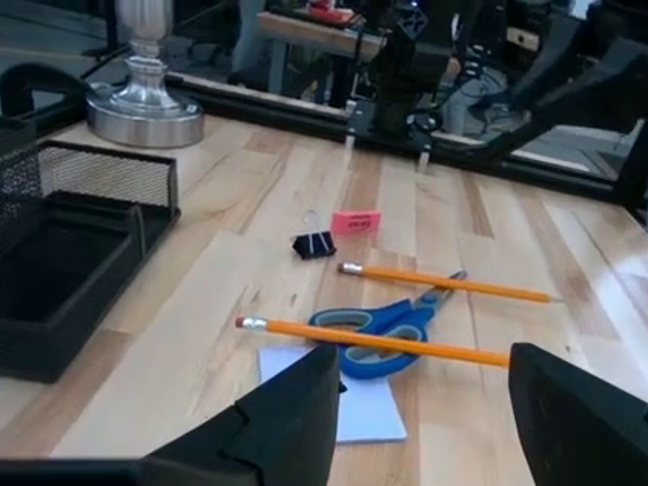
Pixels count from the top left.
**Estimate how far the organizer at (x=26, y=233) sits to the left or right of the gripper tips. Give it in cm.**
Probably 23.0 cm to the left.

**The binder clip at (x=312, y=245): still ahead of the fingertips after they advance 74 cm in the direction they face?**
nope

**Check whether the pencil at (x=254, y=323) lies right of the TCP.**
nope

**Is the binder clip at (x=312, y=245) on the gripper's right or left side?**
That's left.

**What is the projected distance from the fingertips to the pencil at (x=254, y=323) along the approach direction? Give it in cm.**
Roughly 19.3 cm ahead of the tips.

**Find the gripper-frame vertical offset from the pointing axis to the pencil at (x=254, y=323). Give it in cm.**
The gripper should go 7.8 cm down.

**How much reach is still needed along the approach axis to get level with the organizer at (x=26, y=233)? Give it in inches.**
7.8 in in the pointing direction.

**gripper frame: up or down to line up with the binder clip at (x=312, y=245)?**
The gripper should go down.

